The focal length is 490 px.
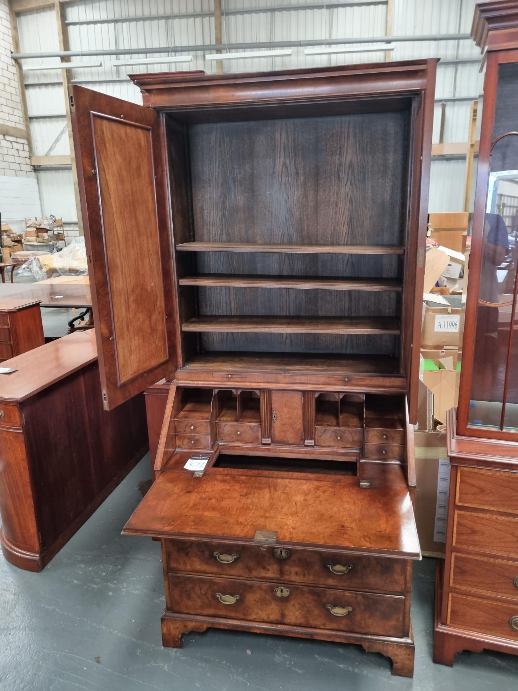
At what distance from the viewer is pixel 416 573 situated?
209 cm

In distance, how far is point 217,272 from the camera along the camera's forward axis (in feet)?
7.14

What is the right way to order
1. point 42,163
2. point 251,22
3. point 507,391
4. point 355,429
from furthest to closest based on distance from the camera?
point 42,163 → point 251,22 → point 355,429 → point 507,391

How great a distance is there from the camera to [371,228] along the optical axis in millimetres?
1992

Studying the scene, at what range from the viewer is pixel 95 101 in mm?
1409

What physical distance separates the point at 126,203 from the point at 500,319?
1.26m

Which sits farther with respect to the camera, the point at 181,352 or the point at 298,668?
the point at 181,352

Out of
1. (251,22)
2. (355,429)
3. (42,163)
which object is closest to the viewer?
(355,429)

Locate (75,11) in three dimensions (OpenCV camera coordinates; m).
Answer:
(-3.10, -5.65, 8.25)

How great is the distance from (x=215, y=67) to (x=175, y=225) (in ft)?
23.9

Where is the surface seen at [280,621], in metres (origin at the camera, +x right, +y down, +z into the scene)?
(0.07, 0.95, 1.68)

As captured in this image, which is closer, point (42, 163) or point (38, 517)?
point (38, 517)

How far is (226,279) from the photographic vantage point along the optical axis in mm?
1923

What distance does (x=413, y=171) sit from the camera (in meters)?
1.58

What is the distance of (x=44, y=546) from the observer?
7.23 ft

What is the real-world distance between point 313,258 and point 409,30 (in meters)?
7.05

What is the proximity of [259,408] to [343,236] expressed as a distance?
799mm

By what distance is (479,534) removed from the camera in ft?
5.17

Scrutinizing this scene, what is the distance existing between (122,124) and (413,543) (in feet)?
5.06

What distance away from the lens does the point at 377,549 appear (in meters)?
1.38

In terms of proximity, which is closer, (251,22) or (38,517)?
(38,517)

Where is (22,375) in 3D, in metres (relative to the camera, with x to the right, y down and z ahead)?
(-1.12, 0.14, 2.31)

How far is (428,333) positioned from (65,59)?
29.2 ft
